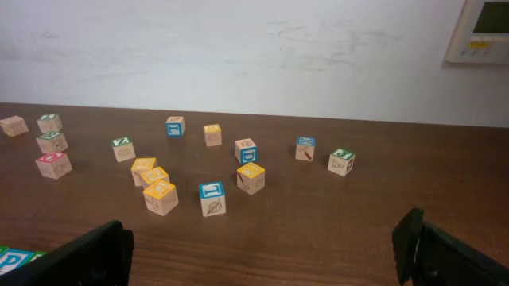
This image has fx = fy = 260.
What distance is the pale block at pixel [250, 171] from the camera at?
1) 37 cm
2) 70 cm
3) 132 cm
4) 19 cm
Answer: 1
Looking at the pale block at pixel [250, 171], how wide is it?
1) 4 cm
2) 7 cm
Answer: 1
